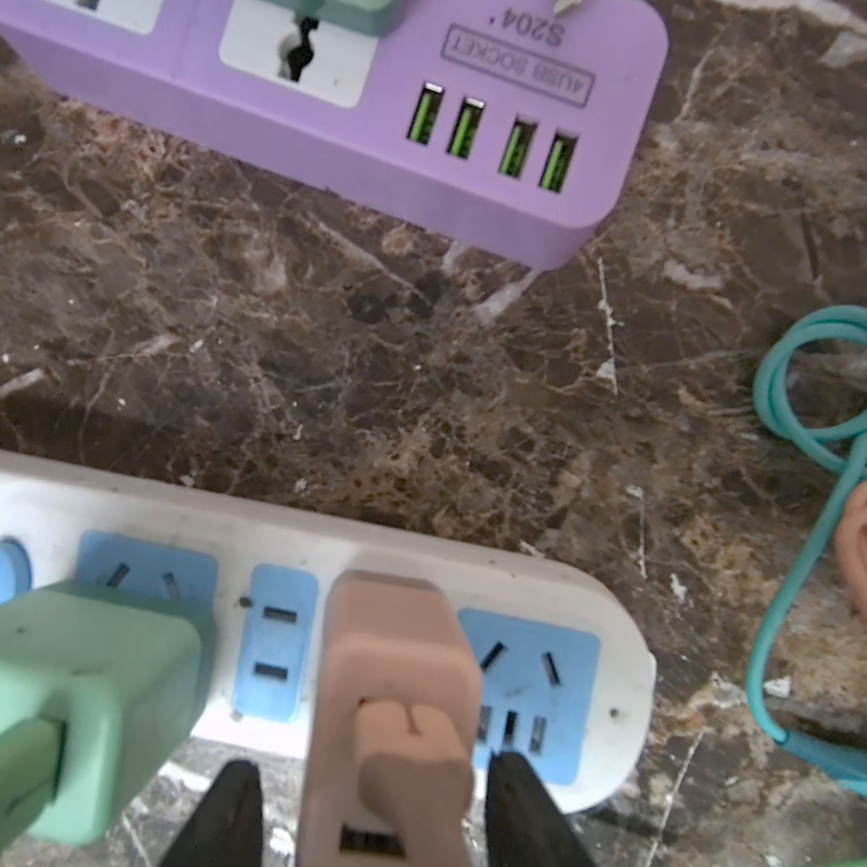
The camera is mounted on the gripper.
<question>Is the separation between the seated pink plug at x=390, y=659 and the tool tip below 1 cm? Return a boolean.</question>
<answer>false</answer>
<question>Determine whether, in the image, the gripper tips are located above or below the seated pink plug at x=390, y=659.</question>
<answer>below</answer>
